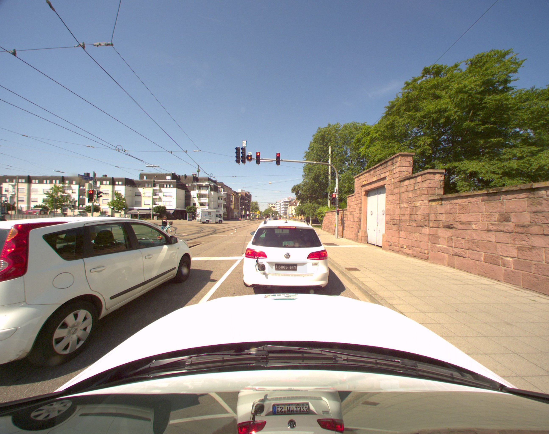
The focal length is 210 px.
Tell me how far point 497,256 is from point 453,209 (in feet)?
4.96

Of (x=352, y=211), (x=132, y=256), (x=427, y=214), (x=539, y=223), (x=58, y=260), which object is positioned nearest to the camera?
(x=58, y=260)

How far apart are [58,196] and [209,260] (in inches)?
3289

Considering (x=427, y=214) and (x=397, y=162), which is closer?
(x=427, y=214)

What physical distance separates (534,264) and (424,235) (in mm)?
2823

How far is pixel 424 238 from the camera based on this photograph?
6.56 m

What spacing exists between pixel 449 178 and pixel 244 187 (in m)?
21.2

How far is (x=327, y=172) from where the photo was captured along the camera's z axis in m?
27.5

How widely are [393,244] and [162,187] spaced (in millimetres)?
71111

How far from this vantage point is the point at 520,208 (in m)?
3.98

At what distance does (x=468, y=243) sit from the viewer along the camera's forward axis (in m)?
5.06

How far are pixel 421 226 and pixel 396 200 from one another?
1.68 meters

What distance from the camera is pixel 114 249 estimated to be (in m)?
3.16

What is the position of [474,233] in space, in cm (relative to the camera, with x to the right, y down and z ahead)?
(468, 41, 491)

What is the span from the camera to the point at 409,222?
7325 mm

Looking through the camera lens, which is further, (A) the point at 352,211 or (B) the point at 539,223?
(A) the point at 352,211

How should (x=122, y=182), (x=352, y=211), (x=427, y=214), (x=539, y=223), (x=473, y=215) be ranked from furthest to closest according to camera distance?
(x=122, y=182)
(x=352, y=211)
(x=427, y=214)
(x=473, y=215)
(x=539, y=223)

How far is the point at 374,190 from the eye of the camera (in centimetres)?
1067

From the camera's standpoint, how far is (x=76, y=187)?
203ft

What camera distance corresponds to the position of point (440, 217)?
19.6 ft

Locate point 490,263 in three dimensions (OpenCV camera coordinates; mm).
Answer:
(4684, 1037, 4529)

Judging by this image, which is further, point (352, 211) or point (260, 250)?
point (352, 211)

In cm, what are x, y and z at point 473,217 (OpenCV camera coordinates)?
(469, 4, 494)
